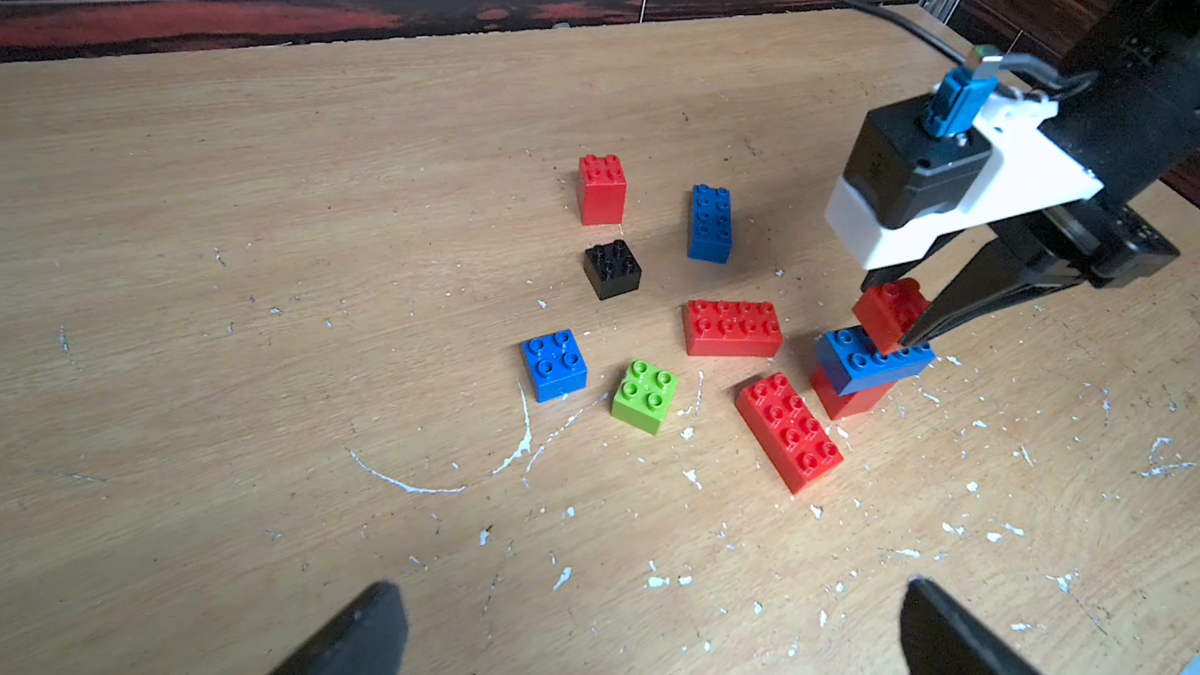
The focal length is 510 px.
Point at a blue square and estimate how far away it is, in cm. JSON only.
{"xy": [553, 364], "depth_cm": 30.9}
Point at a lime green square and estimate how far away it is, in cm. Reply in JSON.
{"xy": [644, 396], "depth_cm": 30.7}
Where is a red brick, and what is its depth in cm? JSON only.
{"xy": [849, 399], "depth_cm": 32.1}
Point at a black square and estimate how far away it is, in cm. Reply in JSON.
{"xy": [612, 267], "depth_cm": 35.7}
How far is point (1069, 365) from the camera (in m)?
0.403
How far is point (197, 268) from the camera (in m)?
0.330
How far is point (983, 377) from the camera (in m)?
0.382
